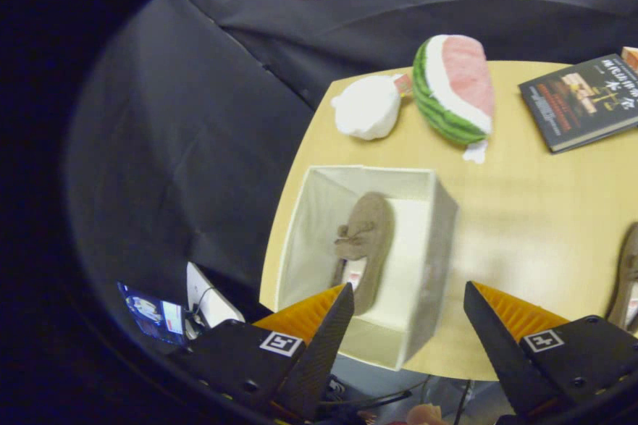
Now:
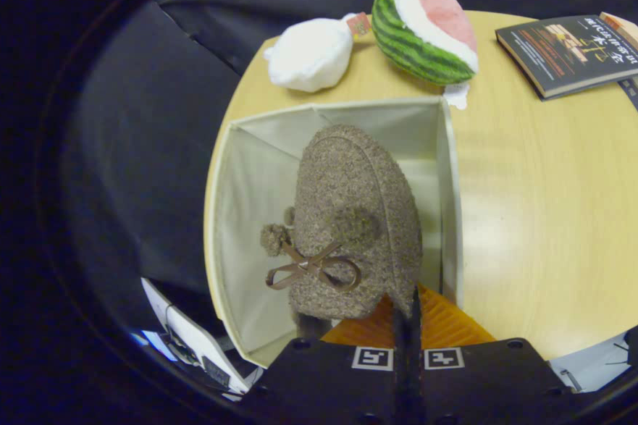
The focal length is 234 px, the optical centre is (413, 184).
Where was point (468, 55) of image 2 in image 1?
[481, 120]
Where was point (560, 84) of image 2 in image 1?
[567, 138]
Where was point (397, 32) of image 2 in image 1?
[427, 100]
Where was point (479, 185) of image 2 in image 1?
[483, 225]
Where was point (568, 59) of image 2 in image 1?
[577, 111]
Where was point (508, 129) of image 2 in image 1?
[516, 181]
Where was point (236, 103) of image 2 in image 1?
[309, 138]
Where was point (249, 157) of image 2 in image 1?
[319, 189]
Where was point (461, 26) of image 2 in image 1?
[478, 91]
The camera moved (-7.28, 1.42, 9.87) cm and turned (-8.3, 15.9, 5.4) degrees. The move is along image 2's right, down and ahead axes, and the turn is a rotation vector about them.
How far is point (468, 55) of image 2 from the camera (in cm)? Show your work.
In image 1: (481, 120)
Lens distortion: too large to triangulate
Estimated depth ≈ 24.4 cm
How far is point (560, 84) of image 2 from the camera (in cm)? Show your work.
In image 1: (567, 138)
Lens distortion: too large to triangulate
Estimated depth ≈ 26.8 cm
